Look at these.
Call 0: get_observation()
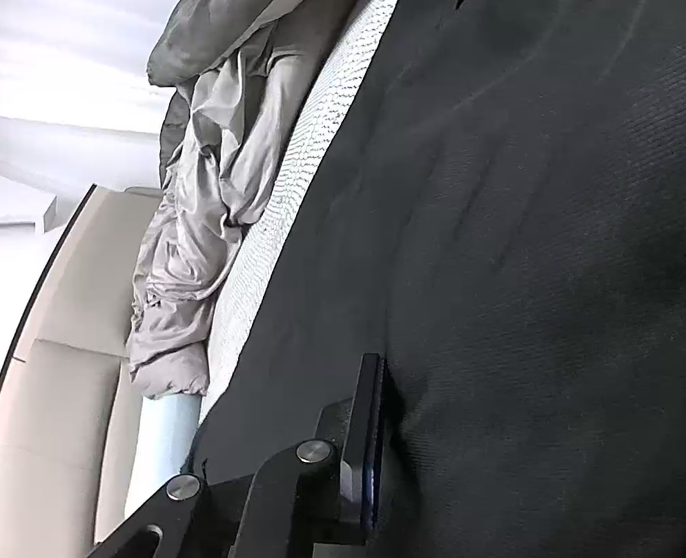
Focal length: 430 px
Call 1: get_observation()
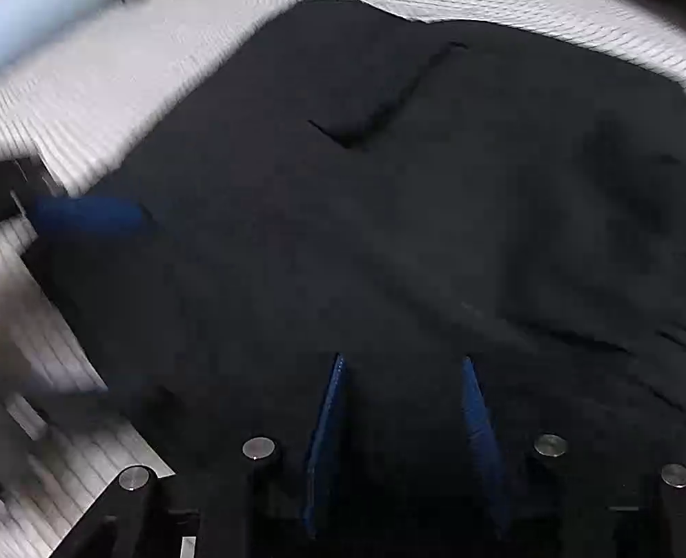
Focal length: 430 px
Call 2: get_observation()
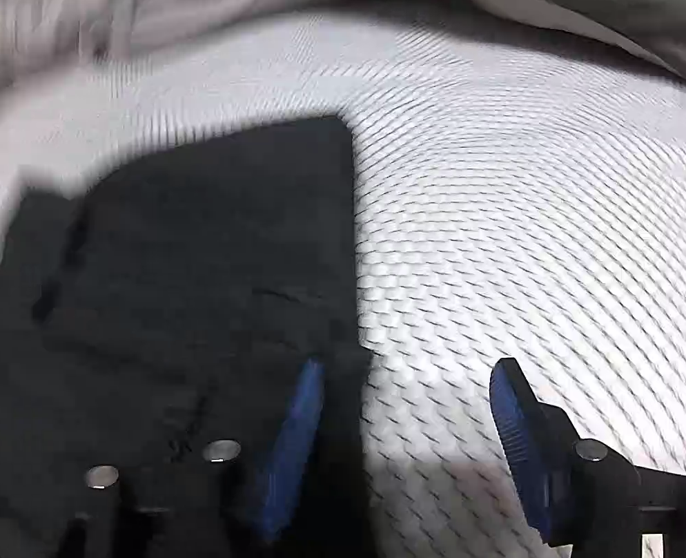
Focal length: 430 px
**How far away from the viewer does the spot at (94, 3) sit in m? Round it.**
0.53

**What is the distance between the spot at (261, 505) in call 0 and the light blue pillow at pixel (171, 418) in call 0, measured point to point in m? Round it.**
1.08

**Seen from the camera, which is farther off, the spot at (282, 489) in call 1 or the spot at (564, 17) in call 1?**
spot at (564, 17) in call 1

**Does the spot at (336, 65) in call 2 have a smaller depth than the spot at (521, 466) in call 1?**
No

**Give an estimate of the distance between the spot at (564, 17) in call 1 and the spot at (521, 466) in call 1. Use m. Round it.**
0.45

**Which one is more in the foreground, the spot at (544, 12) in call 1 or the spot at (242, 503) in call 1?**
spot at (242, 503) in call 1

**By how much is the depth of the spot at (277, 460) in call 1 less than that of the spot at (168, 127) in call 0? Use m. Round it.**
1.07

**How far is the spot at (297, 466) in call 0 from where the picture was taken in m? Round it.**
0.08

